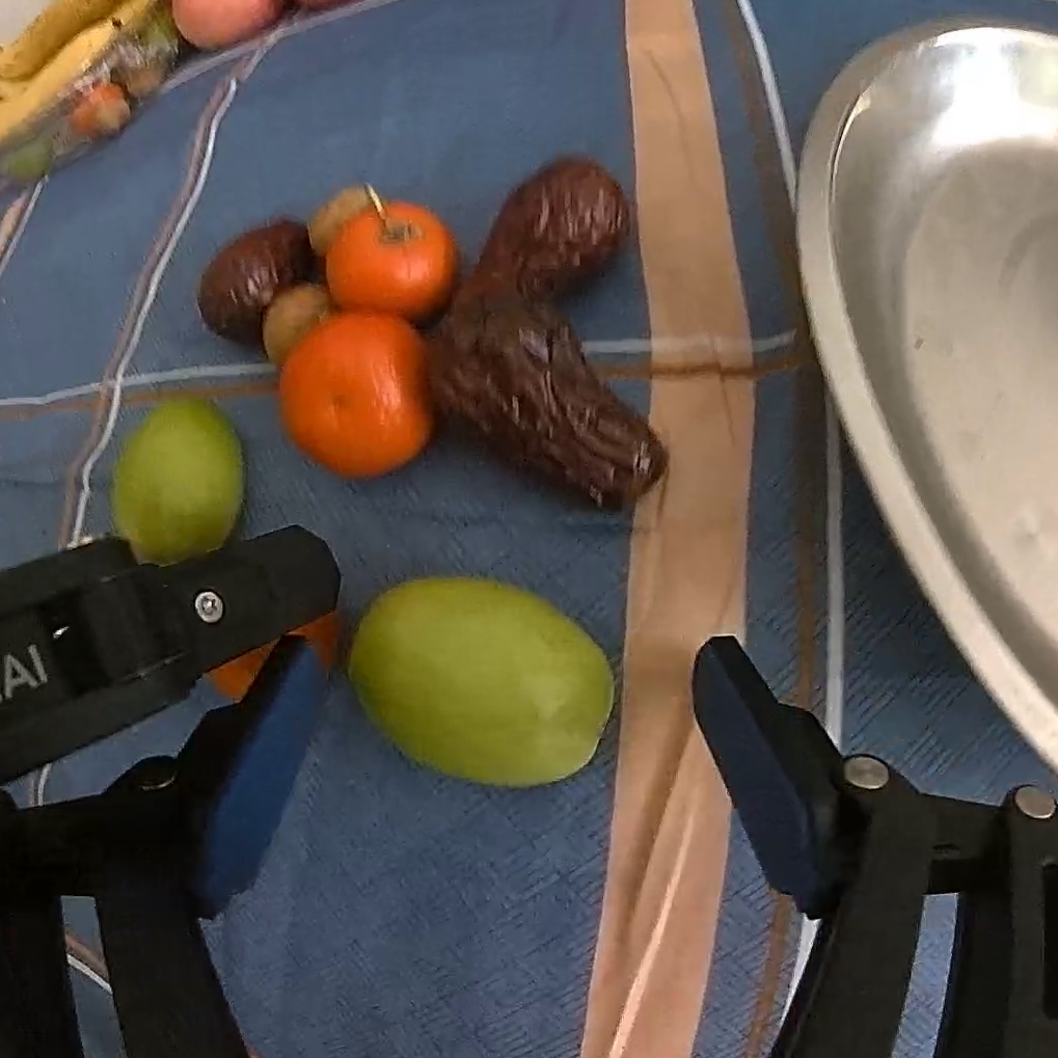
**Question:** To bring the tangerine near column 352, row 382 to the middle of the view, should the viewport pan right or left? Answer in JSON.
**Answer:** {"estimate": "left"}

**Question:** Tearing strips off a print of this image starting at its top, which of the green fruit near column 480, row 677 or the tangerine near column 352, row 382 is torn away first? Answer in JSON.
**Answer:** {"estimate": "the tangerine"}

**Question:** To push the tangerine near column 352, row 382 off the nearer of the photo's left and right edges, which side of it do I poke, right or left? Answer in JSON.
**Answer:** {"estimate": "right"}

